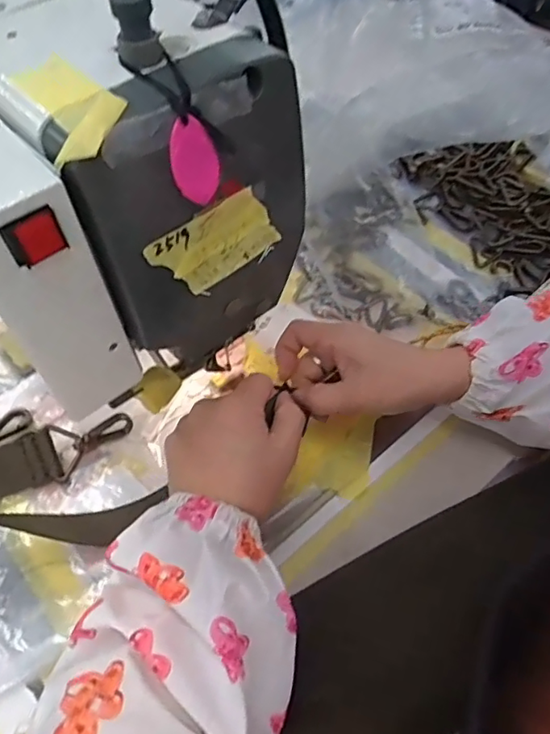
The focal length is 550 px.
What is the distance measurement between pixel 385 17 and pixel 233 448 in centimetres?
49.7

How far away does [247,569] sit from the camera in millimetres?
272

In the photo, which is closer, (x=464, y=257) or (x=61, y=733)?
(x=61, y=733)

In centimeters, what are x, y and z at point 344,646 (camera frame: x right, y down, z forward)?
(3.6, 14.4, 28.6)

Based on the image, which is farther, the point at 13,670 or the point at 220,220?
the point at 13,670

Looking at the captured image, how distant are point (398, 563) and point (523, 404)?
13.2 cm

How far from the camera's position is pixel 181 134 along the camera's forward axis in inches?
8.59

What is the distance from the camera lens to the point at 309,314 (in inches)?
19.03

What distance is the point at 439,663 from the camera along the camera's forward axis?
276 mm

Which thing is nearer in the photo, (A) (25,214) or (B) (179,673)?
(A) (25,214)

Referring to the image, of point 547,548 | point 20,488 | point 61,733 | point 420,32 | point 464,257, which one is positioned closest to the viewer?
point 61,733

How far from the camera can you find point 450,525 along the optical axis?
331 millimetres

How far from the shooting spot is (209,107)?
0.221 metres

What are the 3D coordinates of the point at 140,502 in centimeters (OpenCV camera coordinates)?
(-9.0, 9.1, 37.2)

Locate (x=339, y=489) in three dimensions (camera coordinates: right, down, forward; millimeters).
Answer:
(45, 85, 385)

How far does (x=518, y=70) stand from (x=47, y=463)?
51.9 centimetres

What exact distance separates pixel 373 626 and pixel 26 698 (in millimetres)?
202

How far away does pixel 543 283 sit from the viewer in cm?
47.5

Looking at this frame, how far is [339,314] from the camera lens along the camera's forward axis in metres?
0.472

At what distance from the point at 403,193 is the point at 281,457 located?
14.01 inches

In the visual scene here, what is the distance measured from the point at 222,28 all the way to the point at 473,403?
26.6 centimetres

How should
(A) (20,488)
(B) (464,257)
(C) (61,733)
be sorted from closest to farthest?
(C) (61,733) < (A) (20,488) < (B) (464,257)

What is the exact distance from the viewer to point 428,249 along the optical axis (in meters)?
0.521
